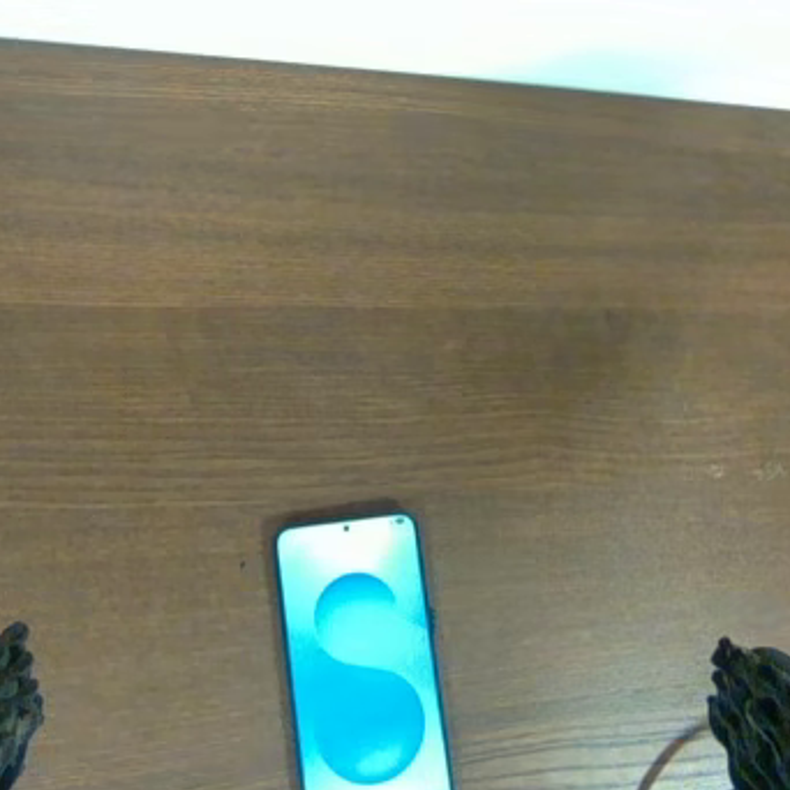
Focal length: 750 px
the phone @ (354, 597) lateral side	Left
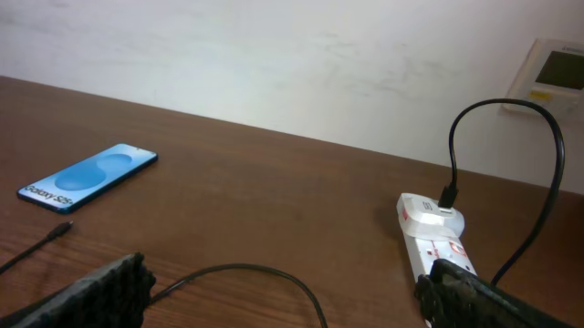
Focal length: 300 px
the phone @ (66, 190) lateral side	Left
